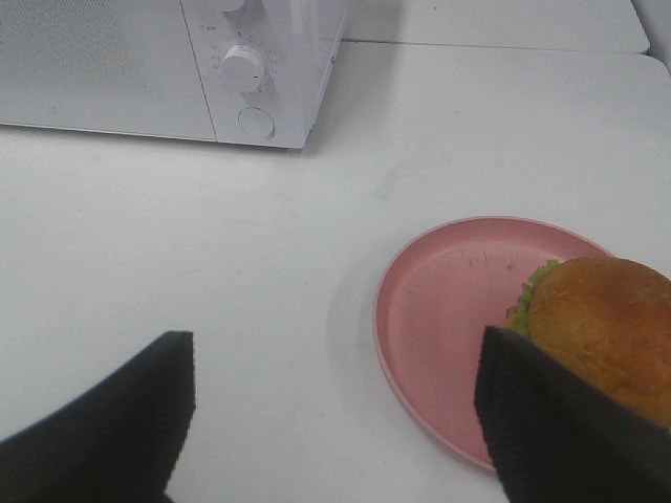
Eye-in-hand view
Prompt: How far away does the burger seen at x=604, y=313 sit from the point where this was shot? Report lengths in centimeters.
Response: Roughly 29.5 cm.

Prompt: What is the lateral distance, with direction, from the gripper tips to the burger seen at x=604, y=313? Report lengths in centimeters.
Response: Right by 15.3 cm.

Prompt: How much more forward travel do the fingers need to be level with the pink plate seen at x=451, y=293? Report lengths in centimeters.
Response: Roughly 27.7 cm.

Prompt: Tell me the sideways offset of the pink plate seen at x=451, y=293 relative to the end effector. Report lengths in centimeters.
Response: Right by 10.0 cm.

